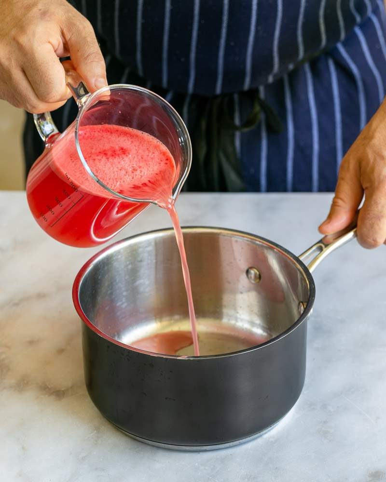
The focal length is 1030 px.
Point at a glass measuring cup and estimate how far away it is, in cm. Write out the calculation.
Location: (87, 188)
Endpoints: (45, 230), (154, 93)
Apparent span = √((154 - 45)² + (230 - 93)²) = 175 px
Actual span ≈ 12.4 cm
Depth = focal length · actual span / apparent span = 1030 · 12.4 / 175 = 73.0 cm
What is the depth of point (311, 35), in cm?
98.8
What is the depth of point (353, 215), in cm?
82.6
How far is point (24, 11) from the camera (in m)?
0.729
